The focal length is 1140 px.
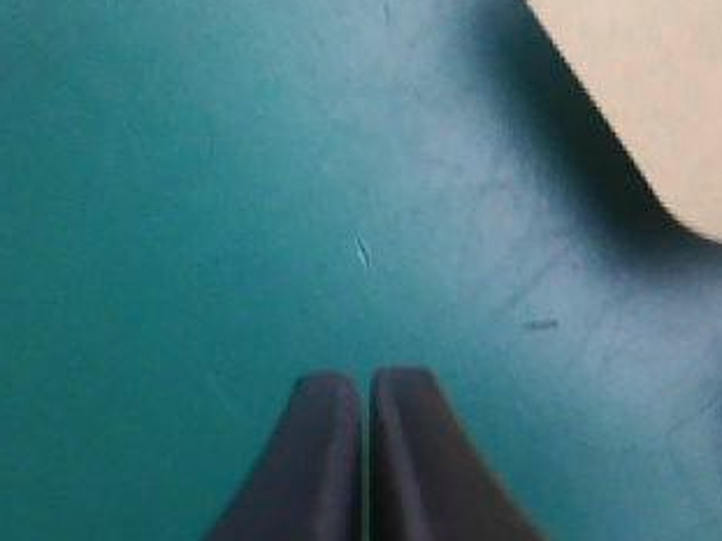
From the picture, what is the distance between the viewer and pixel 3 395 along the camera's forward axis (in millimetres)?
326

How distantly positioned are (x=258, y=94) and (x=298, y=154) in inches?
0.84

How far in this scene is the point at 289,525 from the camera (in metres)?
0.088

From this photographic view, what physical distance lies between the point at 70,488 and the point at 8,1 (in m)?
0.142

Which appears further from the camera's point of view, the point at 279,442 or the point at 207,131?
the point at 207,131

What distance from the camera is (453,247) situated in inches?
12.27

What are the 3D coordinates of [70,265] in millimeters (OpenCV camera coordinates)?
(-82, -1, 327)

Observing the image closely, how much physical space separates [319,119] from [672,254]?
10.2 cm

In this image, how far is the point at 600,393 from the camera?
30.4 cm

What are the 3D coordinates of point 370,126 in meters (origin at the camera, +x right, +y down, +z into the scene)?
(0.003, -0.040, 0.318)

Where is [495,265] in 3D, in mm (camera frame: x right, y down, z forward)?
(36, -1, 310)

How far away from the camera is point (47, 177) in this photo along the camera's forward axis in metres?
0.330

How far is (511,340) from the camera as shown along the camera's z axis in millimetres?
308

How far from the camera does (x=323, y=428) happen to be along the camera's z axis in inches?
4.07

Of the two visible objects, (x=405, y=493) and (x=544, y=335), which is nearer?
(x=405, y=493)

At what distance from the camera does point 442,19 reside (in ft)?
1.042

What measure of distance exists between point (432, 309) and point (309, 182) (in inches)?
1.94

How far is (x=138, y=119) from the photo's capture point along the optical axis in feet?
1.074

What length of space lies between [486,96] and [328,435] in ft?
0.736

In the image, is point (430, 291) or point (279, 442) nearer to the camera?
point (279, 442)

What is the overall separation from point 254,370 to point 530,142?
0.320 feet
